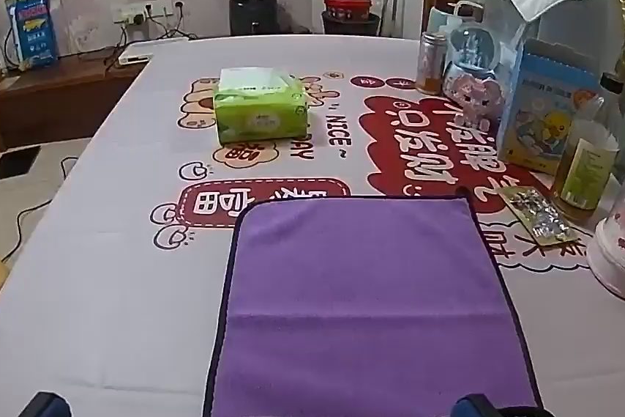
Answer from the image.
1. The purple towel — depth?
approx. 41.8cm
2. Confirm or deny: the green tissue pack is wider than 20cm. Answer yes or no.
no
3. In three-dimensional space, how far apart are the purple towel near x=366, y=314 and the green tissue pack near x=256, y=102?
approx. 35.8cm
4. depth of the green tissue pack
approx. 61.5cm
